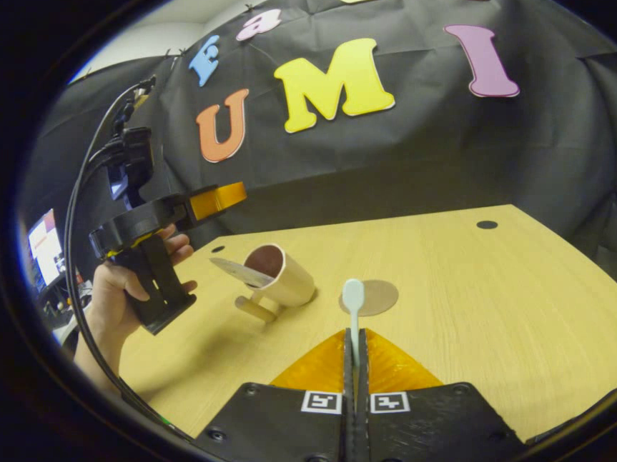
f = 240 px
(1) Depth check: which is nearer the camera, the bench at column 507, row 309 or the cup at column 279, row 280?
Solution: the bench
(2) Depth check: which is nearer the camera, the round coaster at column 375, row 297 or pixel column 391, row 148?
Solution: the round coaster at column 375, row 297
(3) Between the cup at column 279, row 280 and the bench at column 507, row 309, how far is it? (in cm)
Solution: approximately 28.3 cm
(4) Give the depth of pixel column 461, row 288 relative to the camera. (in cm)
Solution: approximately 24.0 cm
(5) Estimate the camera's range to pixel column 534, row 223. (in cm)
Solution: approximately 31.4 cm
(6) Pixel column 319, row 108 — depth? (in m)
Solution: approximately 0.606 m
